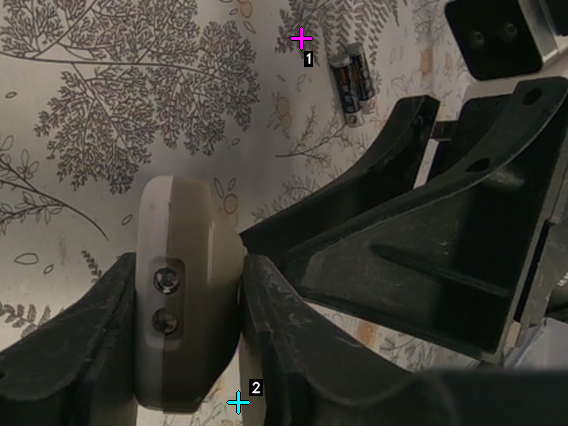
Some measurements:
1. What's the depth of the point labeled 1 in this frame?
0.301 metres
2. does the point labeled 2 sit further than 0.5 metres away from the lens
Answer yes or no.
no
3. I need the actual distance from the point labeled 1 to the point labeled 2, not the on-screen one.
0.186 metres
